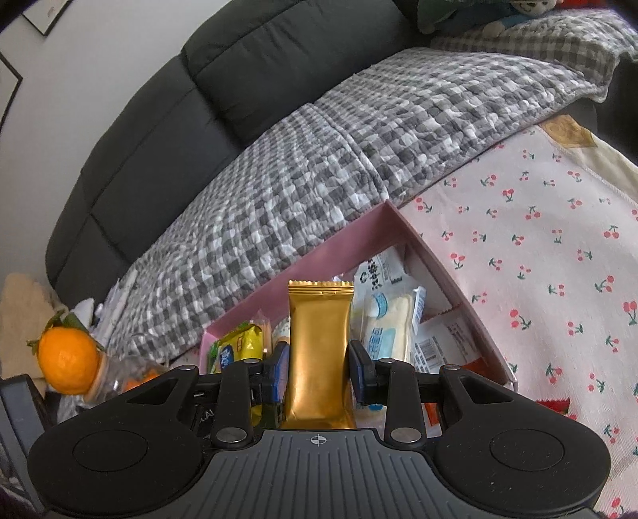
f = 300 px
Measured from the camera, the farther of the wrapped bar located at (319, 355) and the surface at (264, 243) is the surface at (264, 243).
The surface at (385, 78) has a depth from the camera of 45.1 centimeters.
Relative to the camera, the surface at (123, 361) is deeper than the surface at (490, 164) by 9.8 centimeters.
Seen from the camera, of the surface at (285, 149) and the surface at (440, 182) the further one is the surface at (285, 149).
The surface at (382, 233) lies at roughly 26.6 centimeters from the camera.
